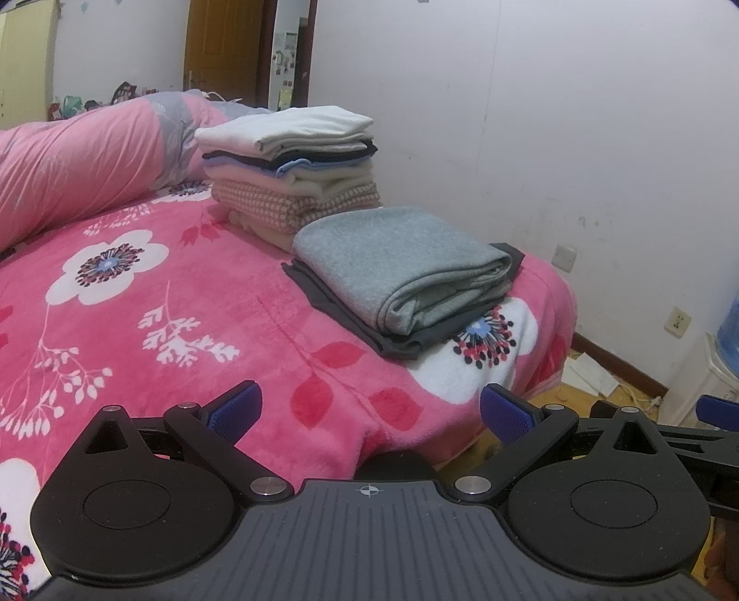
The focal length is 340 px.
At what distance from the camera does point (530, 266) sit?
1.774 feet

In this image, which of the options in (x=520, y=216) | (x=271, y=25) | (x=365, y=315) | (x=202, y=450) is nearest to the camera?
(x=202, y=450)

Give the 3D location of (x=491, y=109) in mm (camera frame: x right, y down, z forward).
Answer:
(473, -770, 1150)

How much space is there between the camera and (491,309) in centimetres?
44.8

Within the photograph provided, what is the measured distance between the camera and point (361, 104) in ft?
5.264

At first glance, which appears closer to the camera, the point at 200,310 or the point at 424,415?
the point at 424,415

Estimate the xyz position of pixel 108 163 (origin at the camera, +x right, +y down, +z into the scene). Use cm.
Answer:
(-60.7, -32.6, 58.0)

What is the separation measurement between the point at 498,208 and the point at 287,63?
2688 millimetres

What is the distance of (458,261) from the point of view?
41.4 cm

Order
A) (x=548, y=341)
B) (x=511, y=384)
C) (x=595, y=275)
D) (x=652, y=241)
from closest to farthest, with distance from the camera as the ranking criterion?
(x=511, y=384), (x=548, y=341), (x=652, y=241), (x=595, y=275)

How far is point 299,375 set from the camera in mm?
312

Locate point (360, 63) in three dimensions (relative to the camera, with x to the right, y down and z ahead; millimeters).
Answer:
(-56, -1278, 1511)

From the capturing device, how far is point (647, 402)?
37.15 inches

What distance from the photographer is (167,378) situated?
11.41 inches

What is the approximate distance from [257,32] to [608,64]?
254.5cm

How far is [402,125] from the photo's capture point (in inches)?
58.11

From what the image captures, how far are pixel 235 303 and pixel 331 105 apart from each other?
1772 mm

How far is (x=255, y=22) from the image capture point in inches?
76.90

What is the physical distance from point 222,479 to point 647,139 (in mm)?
1311

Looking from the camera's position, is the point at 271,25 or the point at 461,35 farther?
the point at 271,25

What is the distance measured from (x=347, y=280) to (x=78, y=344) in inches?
13.66

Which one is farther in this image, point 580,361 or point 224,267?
point 580,361

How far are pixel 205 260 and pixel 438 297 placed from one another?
0.369m
